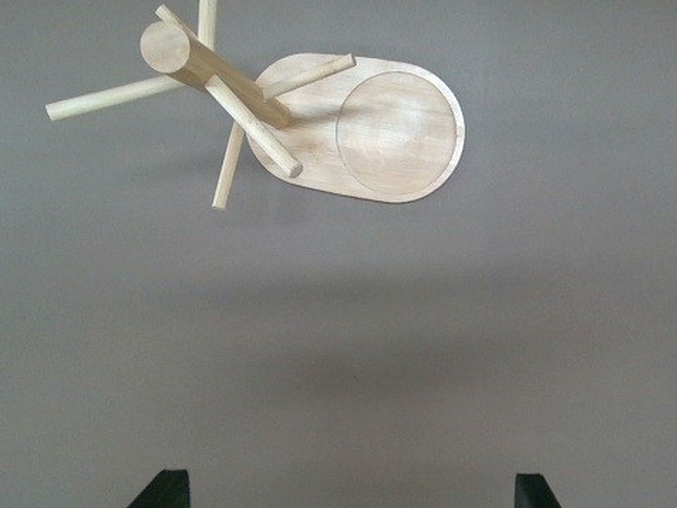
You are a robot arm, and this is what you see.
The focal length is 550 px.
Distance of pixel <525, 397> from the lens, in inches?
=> 22.8 inches
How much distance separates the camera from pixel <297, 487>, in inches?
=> 24.1 inches
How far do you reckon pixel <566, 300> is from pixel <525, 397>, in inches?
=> 4.5 inches
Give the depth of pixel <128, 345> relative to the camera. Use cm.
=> 60.6 centimetres
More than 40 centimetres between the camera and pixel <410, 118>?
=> Yes
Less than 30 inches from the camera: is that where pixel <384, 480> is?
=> Yes
